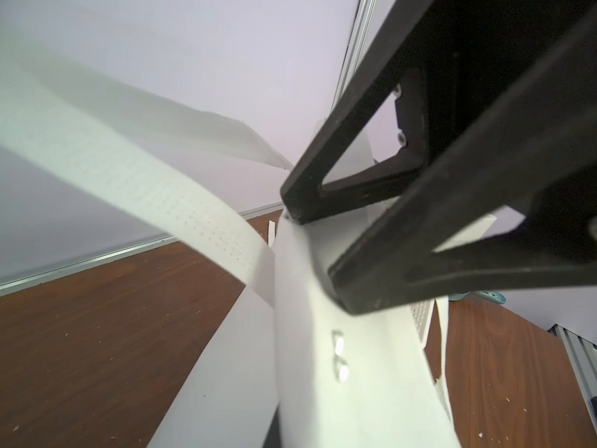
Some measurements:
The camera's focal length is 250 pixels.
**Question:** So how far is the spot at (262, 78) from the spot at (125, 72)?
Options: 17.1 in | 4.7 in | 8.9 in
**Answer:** 8.9 in

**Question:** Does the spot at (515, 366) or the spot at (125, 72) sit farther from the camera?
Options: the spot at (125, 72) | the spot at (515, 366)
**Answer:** the spot at (515, 366)

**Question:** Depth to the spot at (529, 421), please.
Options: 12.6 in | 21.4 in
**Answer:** 12.6 in

